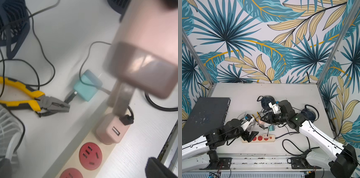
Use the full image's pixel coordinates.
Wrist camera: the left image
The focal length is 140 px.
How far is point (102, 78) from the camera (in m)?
0.315
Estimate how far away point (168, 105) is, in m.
0.314
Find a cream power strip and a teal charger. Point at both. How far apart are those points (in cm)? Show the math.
Cream power strip: at (97, 150), depth ≈ 22.4 cm
Teal charger: at (87, 86), depth ≈ 26.4 cm
Difference across the image ≈ 9.5 cm
Depth difference = 26.4 − 22.4 = 4.0 cm
Distance = √(difference across the image² + depth difference²) = √(9.5² + 4.0²) = 10.3 cm
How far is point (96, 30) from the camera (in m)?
0.371
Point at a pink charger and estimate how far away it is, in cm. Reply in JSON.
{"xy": [111, 131], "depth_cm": 19.0}
